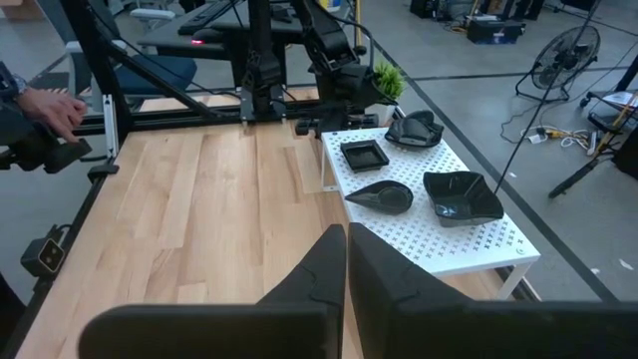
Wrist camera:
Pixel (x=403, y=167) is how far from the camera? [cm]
Close to 52.5 centimetres.
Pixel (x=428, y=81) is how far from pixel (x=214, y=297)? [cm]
Straight line: 319.7 centimetres.
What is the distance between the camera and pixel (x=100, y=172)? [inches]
About 28.0 inches.
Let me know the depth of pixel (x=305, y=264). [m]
Maybe 0.073 metres.
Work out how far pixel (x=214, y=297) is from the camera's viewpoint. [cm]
That's 50.0 centimetres.
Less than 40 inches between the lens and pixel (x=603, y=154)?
No
